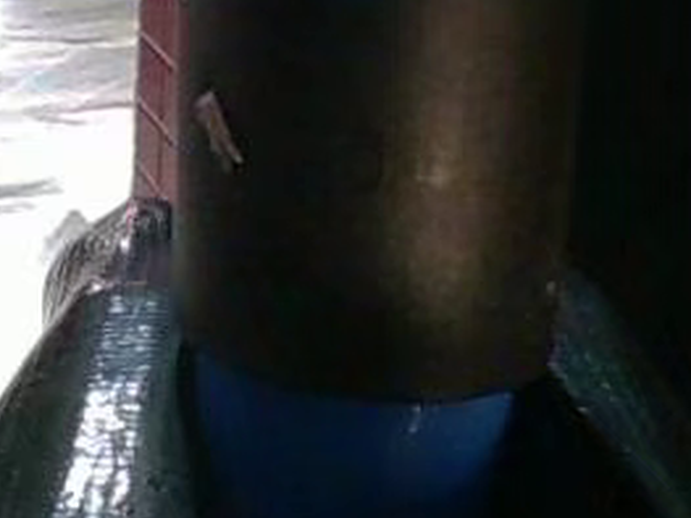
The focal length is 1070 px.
distance from camera to the spot at (513, 464) (cm): 6.7
camera depth of the spot at (166, 332) (cm): 6.5
measured depth of the spot at (513, 453) (cm): 6.7
